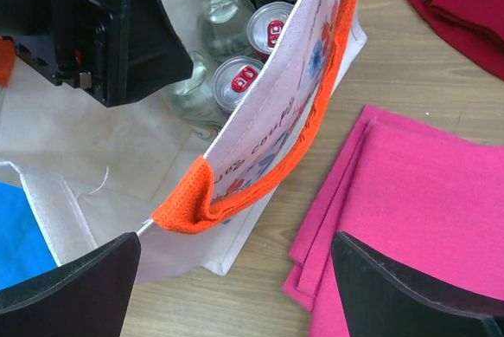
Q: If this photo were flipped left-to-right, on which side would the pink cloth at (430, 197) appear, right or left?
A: Left.
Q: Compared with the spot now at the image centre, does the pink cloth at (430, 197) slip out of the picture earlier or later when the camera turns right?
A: Later.
